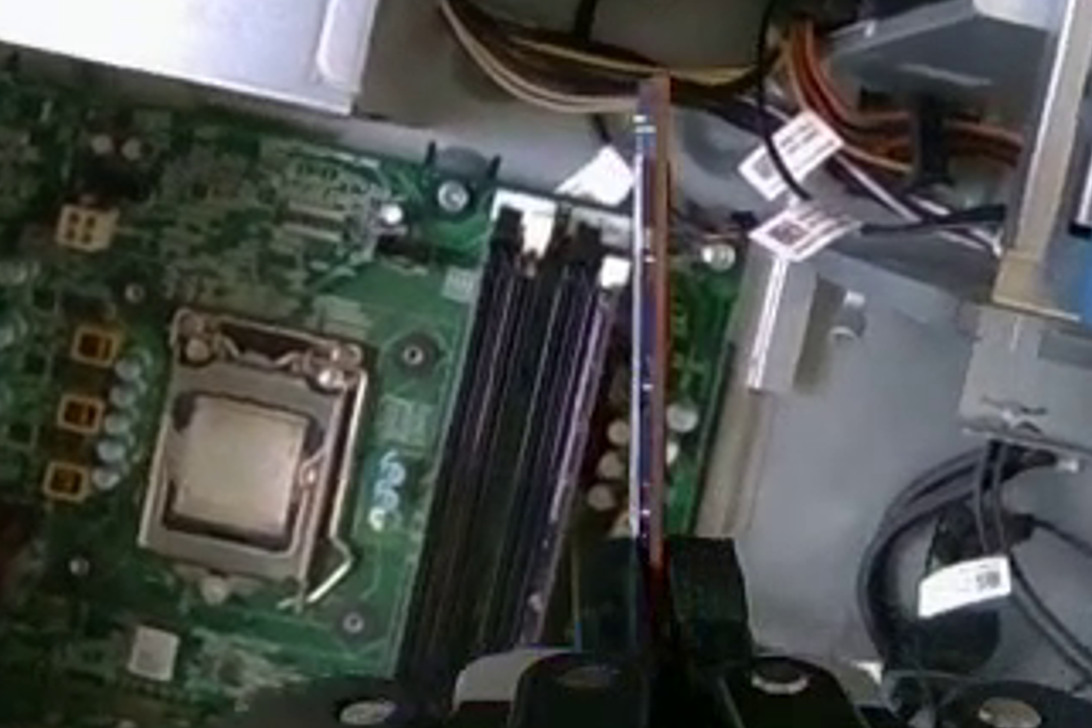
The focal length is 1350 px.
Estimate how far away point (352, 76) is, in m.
0.212
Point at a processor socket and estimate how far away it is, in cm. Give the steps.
Position in the image: (250, 477)
Edges: (240, 572), (279, 327)
Size in the image = √((279 − 240)² + (572 − 327)²) = 248 px
Actual size ≈ 6.6 cm
Depth = focal length × actual size / size in the image = 1350 × 6.6 / 248 = 35.9 cm
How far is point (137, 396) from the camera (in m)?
0.353
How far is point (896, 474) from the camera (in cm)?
38.1
